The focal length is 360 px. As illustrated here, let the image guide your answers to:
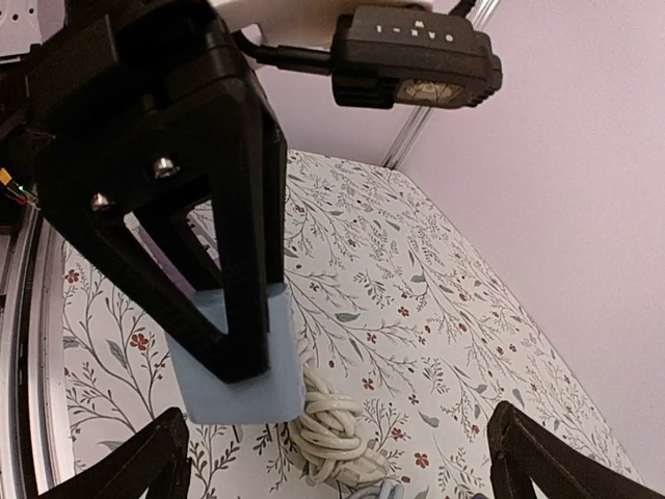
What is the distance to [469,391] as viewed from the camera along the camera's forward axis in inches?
15.04

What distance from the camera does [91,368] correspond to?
216mm

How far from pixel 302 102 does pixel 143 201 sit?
0.633 m

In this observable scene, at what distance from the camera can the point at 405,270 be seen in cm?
52.2

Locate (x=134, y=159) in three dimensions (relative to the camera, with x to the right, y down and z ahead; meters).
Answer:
(-0.046, -0.020, 0.071)

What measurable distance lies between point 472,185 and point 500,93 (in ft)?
0.699

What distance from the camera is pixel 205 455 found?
213 mm

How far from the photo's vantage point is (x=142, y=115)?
0.067m

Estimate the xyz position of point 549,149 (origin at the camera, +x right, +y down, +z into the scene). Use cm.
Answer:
(40.9, -18.7, 57.2)

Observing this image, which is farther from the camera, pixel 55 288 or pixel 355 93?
pixel 55 288

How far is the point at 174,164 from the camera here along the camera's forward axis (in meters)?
0.073

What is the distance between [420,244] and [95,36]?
59.1 centimetres

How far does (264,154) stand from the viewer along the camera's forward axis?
120 millimetres

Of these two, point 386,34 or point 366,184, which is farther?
point 366,184

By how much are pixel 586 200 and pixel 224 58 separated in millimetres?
654

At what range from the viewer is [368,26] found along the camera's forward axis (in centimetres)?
8.5

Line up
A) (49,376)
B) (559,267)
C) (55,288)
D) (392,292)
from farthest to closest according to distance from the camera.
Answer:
(559,267), (392,292), (55,288), (49,376)

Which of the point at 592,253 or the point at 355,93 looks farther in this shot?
the point at 592,253

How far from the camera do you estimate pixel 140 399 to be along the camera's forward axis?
0.220 m

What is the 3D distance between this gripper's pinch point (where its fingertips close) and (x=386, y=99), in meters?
0.102

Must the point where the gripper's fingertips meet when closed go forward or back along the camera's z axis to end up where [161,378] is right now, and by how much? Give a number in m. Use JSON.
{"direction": "forward", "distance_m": 0.149}

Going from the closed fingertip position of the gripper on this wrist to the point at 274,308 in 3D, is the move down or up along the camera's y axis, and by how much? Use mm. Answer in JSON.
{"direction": "up", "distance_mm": 35}

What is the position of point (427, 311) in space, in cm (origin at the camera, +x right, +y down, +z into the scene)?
(12.8, 8.7, 47.0)

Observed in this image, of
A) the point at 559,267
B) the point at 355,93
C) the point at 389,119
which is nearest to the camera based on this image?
the point at 355,93

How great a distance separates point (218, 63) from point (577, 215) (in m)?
0.658

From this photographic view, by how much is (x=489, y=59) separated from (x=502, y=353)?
486mm

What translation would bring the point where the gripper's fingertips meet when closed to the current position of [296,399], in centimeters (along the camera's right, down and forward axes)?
(-1.3, -0.5, 1.0)
